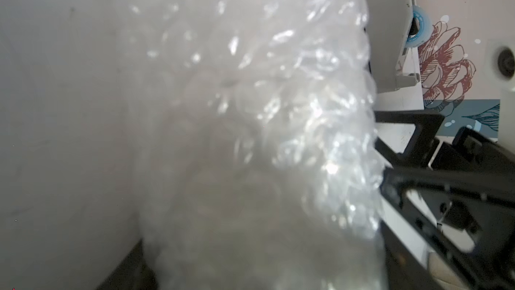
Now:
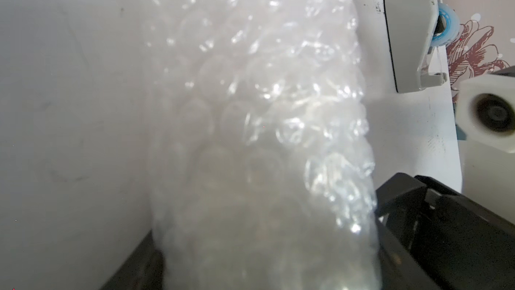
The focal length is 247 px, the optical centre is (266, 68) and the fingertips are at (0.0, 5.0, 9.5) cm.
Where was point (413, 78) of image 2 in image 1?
[389, 79]
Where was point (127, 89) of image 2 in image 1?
[80, 102]
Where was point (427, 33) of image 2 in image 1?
[402, 35]
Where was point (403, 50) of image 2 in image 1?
[379, 52]
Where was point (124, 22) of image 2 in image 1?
[76, 26]
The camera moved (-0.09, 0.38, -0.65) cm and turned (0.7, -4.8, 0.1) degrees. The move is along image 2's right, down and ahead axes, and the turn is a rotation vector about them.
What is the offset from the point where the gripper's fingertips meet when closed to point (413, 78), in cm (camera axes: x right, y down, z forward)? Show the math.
Same point in image 1: (389, 79)
Lens distortion: small
With the camera's turn undone = (389, 79) rotated by (-0.7, 4.8, -0.1) degrees = (416, 82)
Parallax in y = 82 - 78 = 4 px, too small to triangulate
Depth by eye ≈ 28.1 cm
Right of the camera = (x - centre x) · depth / focal length = (413 - 266) · 28.1 / 247 = 16.7 cm
Down from the camera = (y - centre y) · depth / focal length = (78 - 68) · 28.1 / 247 = 1.1 cm
From the fingertips = (right, down, depth) - fingertips = (16.7, 1.1, 28.1) - (0.0, 5.0, 9.5) = (16.7, -3.9, 18.6) cm
Between the fingers? no
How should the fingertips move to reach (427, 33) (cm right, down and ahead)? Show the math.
Same point in image 1: (402, 35)
Lens distortion: small
With the camera's turn undone = (402, 35) rotated by (-0.7, 4.8, -0.1) degrees = (430, 36)
Parallax in x = 430 - 427 = 3 px, too small to triangulate
Depth by eye ≈ 26.5 cm
Right of the camera ≈ 17.3 cm
Down from the camera ≈ -3.5 cm
From the fingertips = (right, down, depth) - fingertips = (17.3, -3.5, 26.5) - (0.0, 5.0, 9.5) = (17.3, -8.5, 17.0) cm
Between the fingers? no
